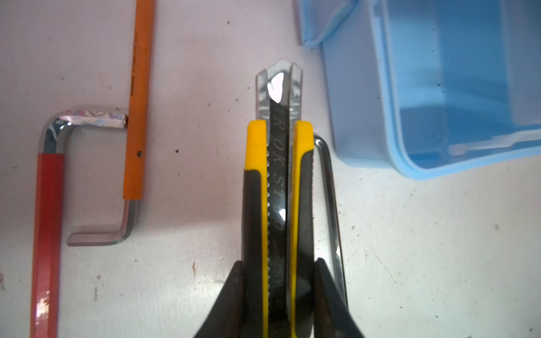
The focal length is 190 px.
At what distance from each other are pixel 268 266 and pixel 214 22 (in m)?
0.18

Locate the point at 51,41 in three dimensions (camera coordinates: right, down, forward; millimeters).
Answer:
(-157, -83, 134)

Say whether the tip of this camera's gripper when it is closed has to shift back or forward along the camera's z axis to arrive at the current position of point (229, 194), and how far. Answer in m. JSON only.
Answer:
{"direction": "forward", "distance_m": 0.066}

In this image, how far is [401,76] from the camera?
0.641 ft

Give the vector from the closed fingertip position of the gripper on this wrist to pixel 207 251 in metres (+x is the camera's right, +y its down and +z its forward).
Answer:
(-0.053, 0.015, 0.062)

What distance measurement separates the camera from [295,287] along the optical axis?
72mm

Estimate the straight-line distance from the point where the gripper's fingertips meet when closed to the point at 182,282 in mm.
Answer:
98

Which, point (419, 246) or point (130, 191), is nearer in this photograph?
point (130, 191)

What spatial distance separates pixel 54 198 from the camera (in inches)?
5.06

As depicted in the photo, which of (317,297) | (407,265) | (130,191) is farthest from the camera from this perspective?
(407,265)

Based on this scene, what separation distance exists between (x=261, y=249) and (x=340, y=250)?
0.429 ft

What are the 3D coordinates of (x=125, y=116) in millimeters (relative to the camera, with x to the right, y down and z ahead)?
(-106, -34, 137)

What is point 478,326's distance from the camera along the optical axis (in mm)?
218

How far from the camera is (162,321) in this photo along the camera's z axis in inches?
5.83

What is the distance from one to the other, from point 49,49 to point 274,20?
16.9 centimetres

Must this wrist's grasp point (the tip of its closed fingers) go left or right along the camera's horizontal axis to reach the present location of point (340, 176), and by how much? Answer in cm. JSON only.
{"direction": "right", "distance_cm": 6.7}

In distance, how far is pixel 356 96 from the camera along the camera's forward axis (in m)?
0.13

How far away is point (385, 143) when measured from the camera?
11.0 cm

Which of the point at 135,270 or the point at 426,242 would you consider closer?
the point at 135,270

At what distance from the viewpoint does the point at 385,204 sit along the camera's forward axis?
19.3 cm

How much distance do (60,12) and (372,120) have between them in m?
0.23

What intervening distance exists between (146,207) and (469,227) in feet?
1.10

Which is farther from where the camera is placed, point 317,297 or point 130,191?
point 130,191

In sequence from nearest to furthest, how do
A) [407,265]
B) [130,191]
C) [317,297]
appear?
[317,297], [130,191], [407,265]

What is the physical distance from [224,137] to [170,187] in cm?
5.7

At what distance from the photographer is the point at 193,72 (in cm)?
15.4

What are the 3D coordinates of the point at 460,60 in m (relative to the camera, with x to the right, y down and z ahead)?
(0.191, -0.100, 0.192)
